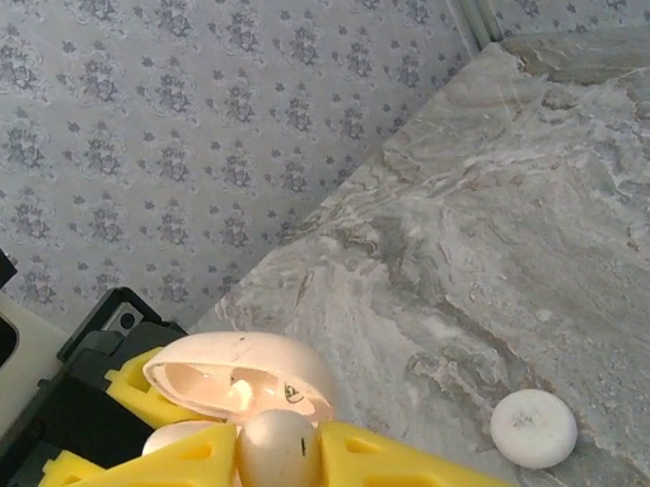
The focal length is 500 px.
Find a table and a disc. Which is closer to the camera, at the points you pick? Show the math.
Table: pixel (476, 235), depth ≈ 46.8 cm
Disc: pixel (532, 430), depth ≈ 30.2 cm
Depths: 30.2 < 46.8
Closer to the camera: disc
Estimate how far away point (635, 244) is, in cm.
36.6
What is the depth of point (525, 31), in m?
0.687
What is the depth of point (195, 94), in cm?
62.1
